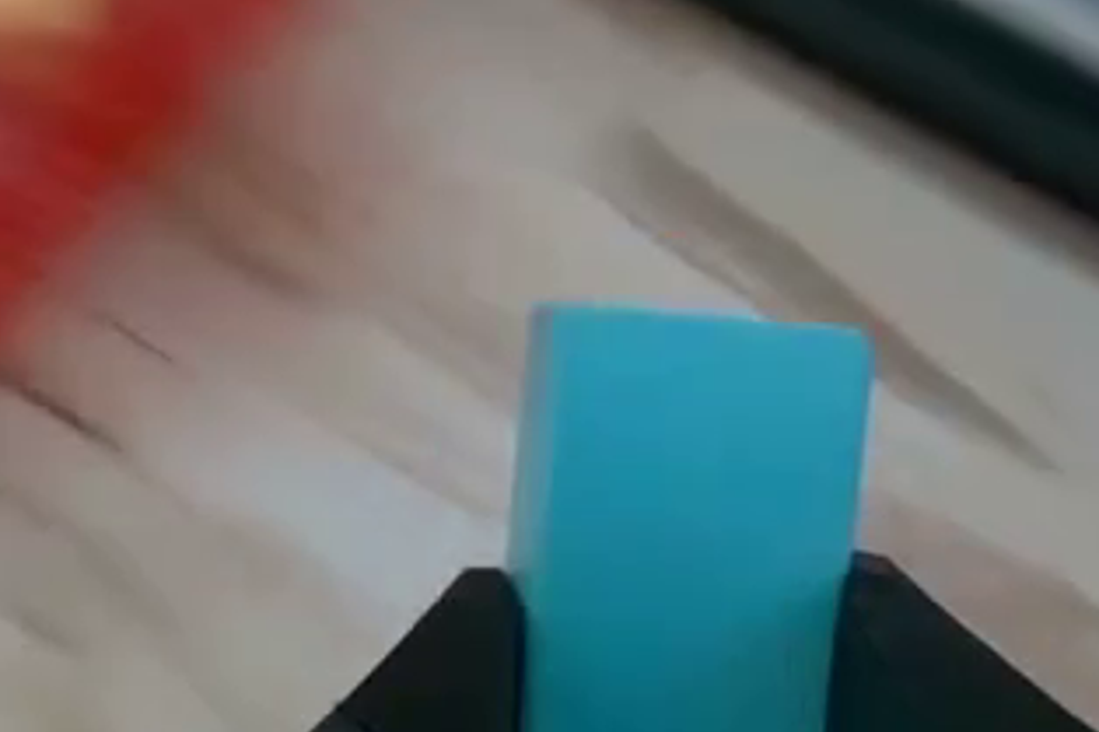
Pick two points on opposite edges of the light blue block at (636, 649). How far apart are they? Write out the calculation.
Real span ≈ 2.3 cm
Edges: (530, 638), (826, 669)
Apparent span = √((826 − 530)² + (669 − 638)²) = 298 px
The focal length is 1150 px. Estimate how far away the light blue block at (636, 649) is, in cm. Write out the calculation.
Depth = focal length × real span ÷ apparent span = 1150 × 2.3 ÷ 298 = 8.9 cm
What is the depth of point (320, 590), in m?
0.215
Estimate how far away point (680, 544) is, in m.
0.091
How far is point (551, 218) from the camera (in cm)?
23.3
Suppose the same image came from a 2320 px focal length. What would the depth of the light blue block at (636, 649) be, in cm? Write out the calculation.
Depth = focal length × real span ÷ apparent span = 2320 × 2.3 ÷ 298 = 17.9 cm
